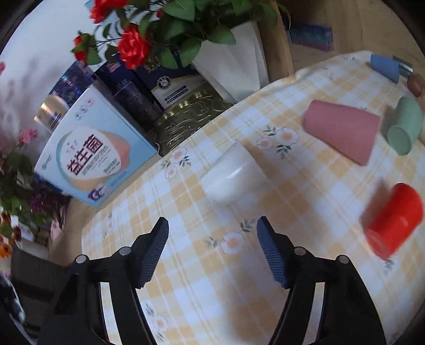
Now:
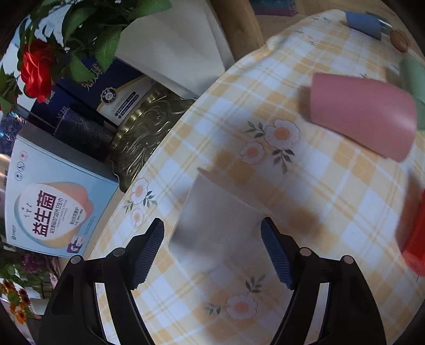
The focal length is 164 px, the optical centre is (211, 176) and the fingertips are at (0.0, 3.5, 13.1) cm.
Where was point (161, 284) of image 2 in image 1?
[175, 220]
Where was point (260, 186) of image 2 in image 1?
[265, 163]
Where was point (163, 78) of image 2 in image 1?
[216, 83]
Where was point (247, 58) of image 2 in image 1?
[278, 82]
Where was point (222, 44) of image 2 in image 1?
[262, 69]
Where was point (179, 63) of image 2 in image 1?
[229, 75]
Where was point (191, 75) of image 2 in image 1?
[235, 86]
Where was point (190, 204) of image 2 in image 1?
[218, 163]
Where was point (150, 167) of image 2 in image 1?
[191, 140]
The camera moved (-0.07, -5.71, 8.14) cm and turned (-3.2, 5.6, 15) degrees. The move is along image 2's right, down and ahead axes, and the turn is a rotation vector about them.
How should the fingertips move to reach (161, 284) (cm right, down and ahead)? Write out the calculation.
Match in image 1: (175, 220)
Lens distortion: too large to triangulate
Estimated depth ≈ 15.4 cm
Right of the camera ≈ -5.8 cm
Down from the camera ≈ 12.6 cm
Offset = (right, down, depth) - fingertips = (-5.8, 12.6, 15.4) - (0.0, 3.5, 13.1) = (-5.8, 9.1, 2.3) cm
Between the fingers? no
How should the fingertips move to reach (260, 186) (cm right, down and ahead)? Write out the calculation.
Match in image 1: (265, 163)
Lens distortion: small
Corrected for the turn = (265, 163) rotated by (3.2, -5.6, -15) degrees = (242, 143)
Shift in y = 143 - 186 = -43 px
Pixels from centre = 143 - 176 = -33 px
Depth = (focal length · move down - pixels from centre · move ahead) / shift = (164 · (-5.71) - (-33) · 8.14) / (-43) = (-936.44 - (-268.62)) / (-43) = -667.82 / (-43) = 15.5 cm
Right of the camera ≈ 4.8 cm
Down from the camera ≈ 1.0 cm
Offset = (right, down, depth) - fingertips = (4.8, 1.0, 15.5) - (0.0, 3.5, 13.1) = (4.8, -2.5, 2.4) cm
Between the fingers? no
